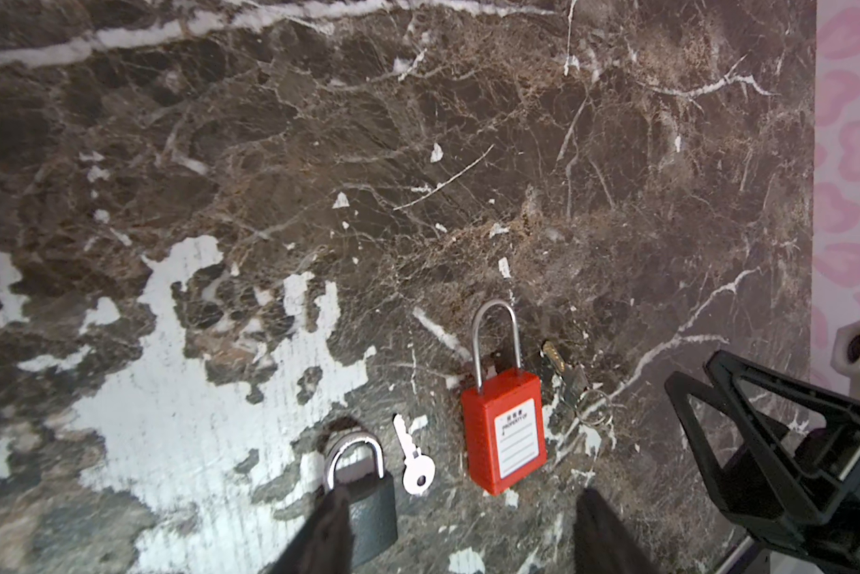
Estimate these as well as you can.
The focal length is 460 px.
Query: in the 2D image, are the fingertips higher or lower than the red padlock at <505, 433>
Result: The fingertips are lower in the 2D image.
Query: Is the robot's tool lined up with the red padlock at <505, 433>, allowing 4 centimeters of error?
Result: no
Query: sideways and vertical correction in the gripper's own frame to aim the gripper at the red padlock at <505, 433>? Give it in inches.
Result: Shift 1.0 inches right and 3.4 inches down.
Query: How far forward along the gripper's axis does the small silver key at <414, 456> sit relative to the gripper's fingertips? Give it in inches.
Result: Approximately 3.6 inches.
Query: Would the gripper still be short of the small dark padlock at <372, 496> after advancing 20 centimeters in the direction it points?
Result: no
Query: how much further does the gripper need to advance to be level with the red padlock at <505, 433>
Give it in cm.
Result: Around 10.3 centimeters to go.
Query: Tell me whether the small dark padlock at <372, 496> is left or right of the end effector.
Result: I'm going with left.
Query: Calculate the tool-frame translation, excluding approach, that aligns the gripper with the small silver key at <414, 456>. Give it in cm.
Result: It's 1.9 centimeters left and 9.0 centimeters down.
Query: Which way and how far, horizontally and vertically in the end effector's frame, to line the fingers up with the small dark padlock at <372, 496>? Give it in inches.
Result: You'd move 1.4 inches left and 3.3 inches down.
